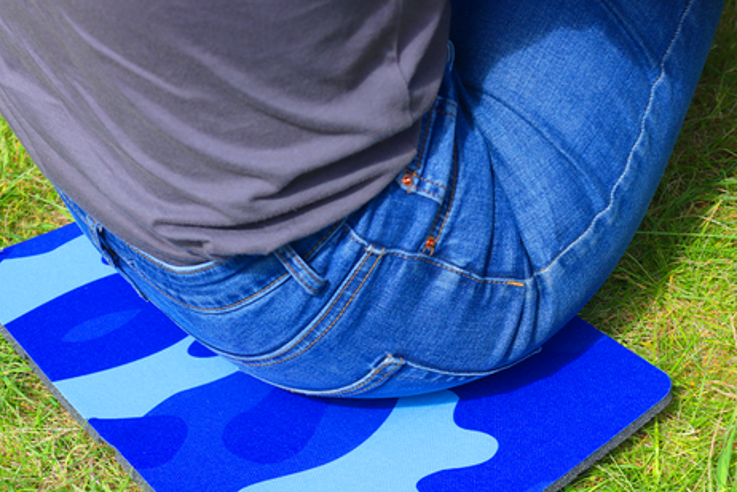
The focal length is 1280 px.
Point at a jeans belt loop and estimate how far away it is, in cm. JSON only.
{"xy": [300, 270], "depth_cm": 84.7}
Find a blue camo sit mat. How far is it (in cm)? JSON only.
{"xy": [299, 451], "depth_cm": 104.4}
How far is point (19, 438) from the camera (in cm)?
112.3
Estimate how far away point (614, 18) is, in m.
0.901
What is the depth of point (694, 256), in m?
1.185
